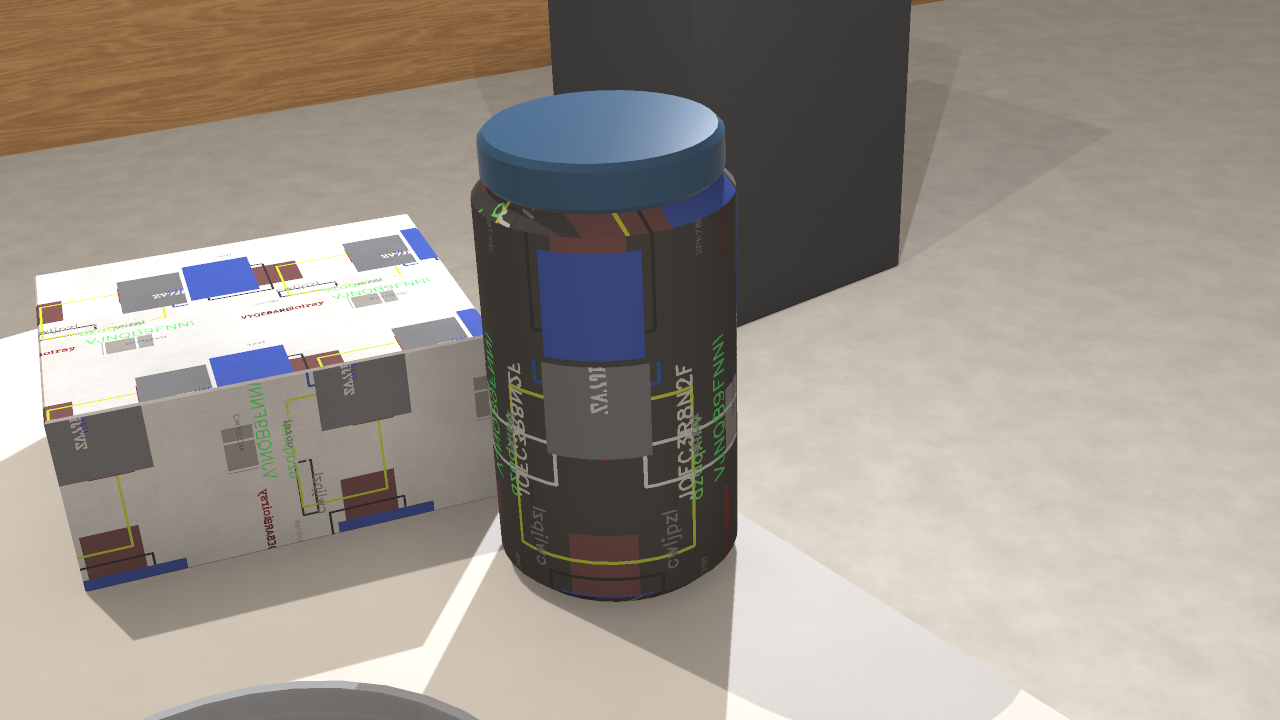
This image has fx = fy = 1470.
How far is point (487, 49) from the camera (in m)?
3.379
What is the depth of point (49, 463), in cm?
56.8
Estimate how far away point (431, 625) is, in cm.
46.8
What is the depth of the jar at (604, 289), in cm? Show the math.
Actual span: about 16.2 cm
Edges: (601, 90), (610, 601)
Span in pixels = sqrt((610 - 601)^2 + (601 - 90)^2) = 511 px
Distance = focal length * actual span / span in pixels = 1470 * 16.2 / 511 = 46.6 cm
